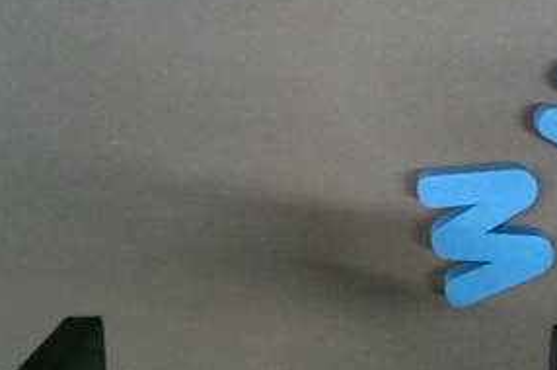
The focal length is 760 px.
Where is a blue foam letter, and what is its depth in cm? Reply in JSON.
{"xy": [501, 256], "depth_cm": 20.7}
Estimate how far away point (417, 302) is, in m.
0.22
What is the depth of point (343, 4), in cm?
20.4
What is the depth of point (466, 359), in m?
0.22
